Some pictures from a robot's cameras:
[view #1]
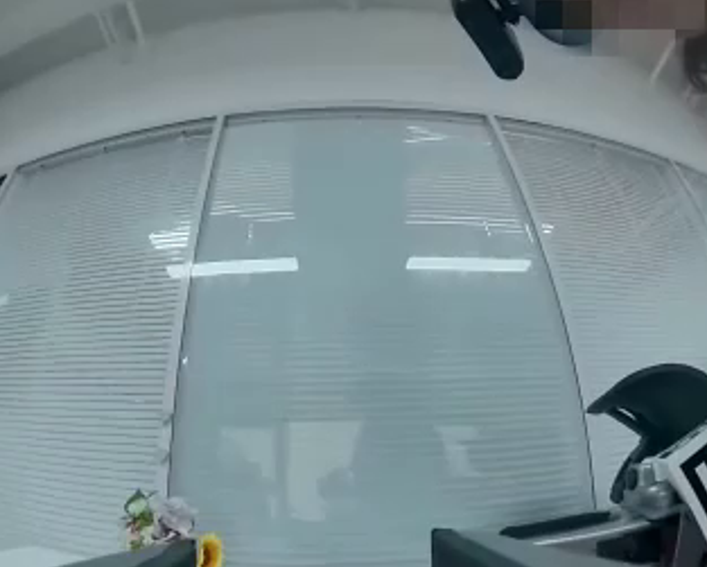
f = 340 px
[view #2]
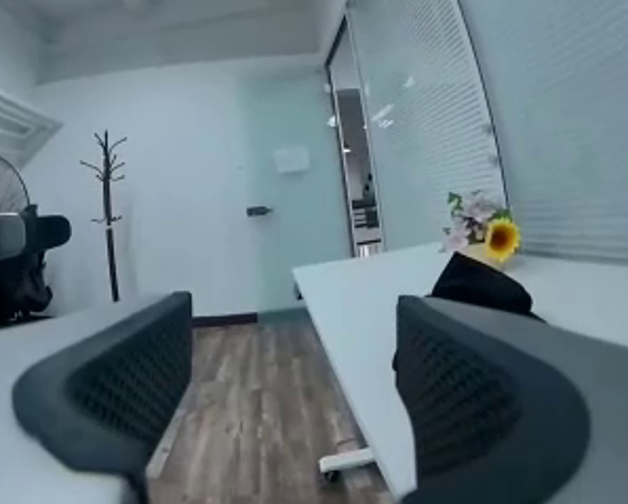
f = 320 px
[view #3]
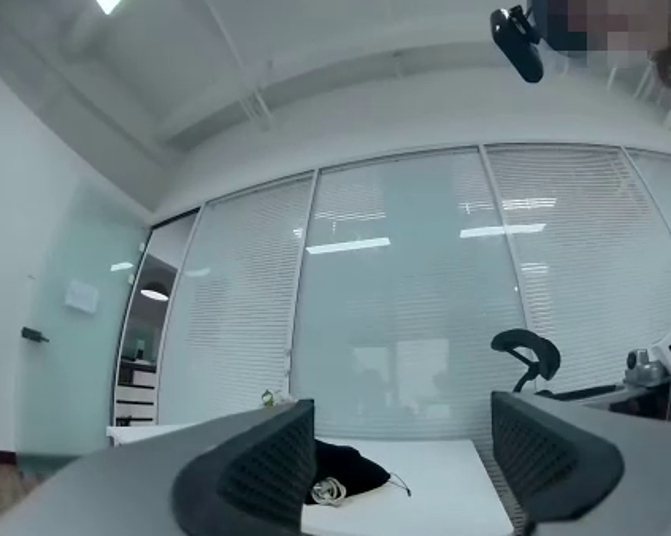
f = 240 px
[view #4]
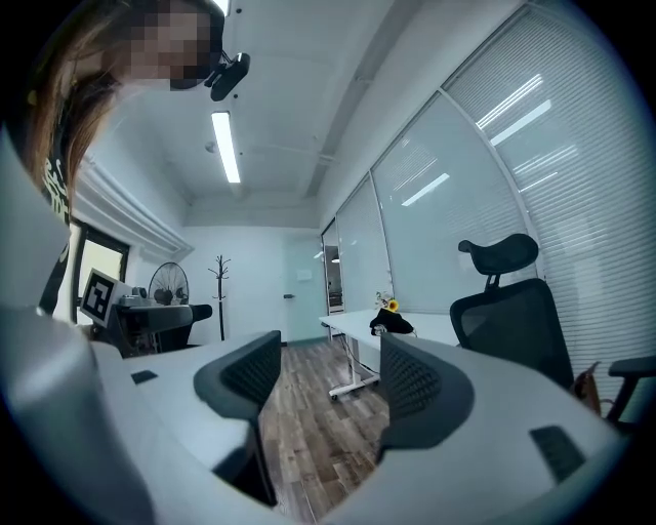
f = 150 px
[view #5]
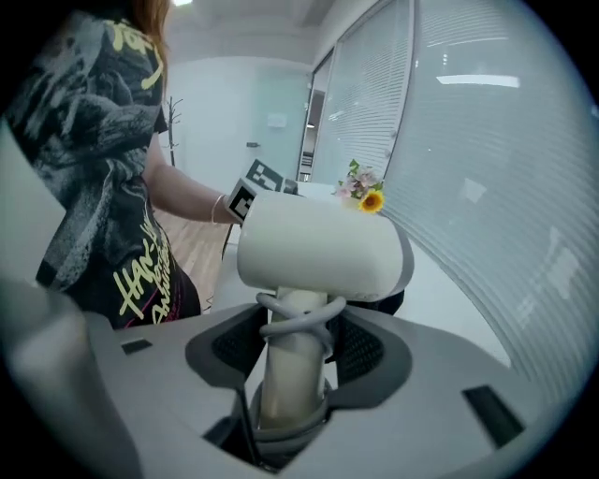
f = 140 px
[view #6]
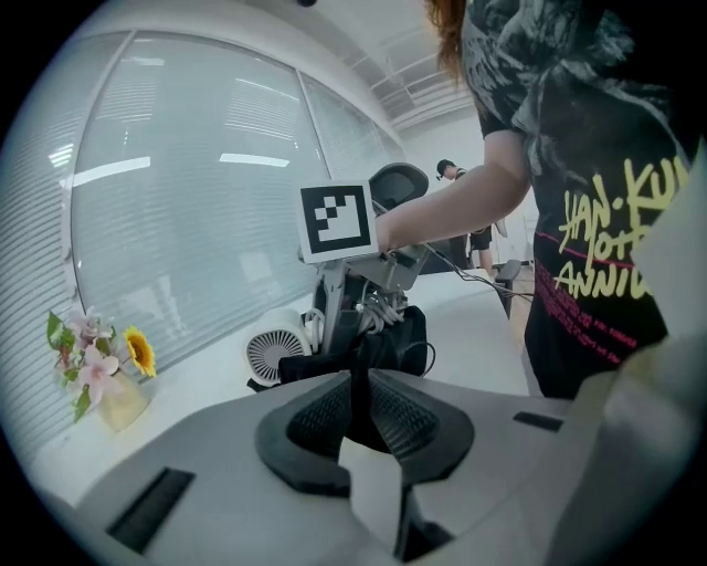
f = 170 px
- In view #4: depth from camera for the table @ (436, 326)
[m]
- 0.672 metres
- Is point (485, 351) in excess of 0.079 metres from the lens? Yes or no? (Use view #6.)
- Yes
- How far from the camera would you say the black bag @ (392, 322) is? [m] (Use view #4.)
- 0.721 metres
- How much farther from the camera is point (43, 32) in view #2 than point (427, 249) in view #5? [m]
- 1.797 metres
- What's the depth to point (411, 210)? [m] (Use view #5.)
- 0.473 metres
